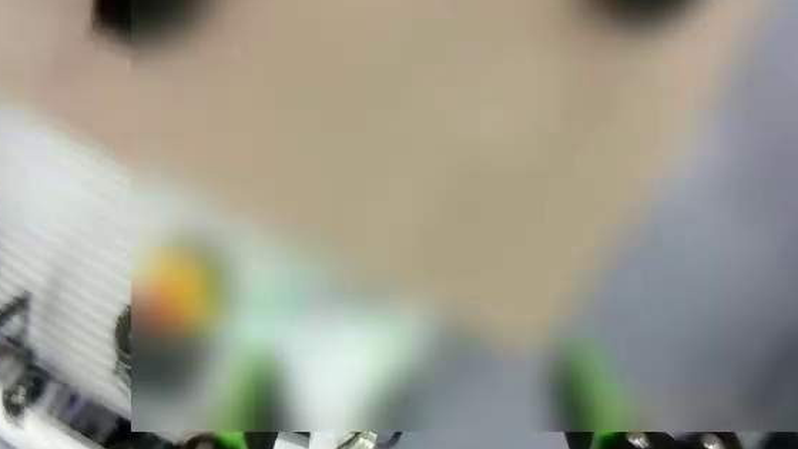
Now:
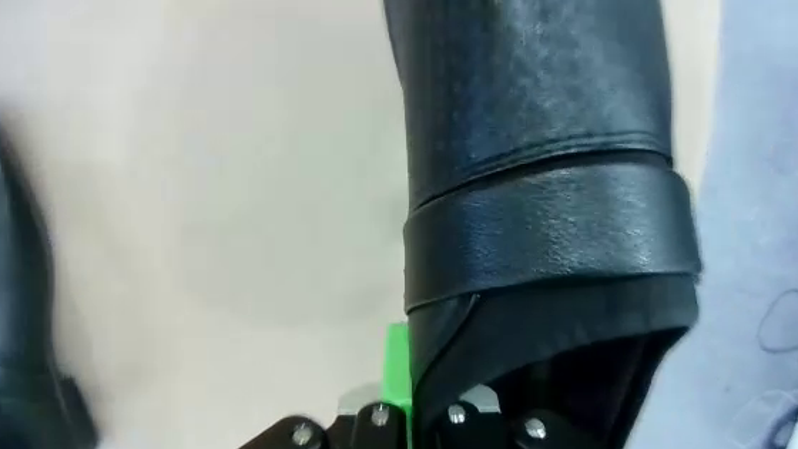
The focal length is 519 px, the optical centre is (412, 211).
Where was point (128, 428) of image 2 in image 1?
[242, 23]
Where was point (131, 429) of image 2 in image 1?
[245, 25]
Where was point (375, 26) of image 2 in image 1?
out of view
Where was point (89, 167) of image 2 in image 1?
out of view
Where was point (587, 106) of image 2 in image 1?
out of view
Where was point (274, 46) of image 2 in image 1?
out of view
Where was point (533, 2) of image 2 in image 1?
out of view
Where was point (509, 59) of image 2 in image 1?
out of view
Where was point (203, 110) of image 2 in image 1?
out of view
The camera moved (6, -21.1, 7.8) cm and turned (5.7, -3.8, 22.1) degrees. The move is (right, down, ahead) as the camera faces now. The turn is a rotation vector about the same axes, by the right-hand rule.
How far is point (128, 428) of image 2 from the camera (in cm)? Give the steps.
Match in image 1: (242, 23)
Lens distortion: too large to triangulate
Estimated depth ≈ 31.4 cm
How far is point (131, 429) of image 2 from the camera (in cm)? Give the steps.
Match in image 1: (245, 25)
Lens distortion: too large to triangulate
Estimated depth ≈ 31.4 cm
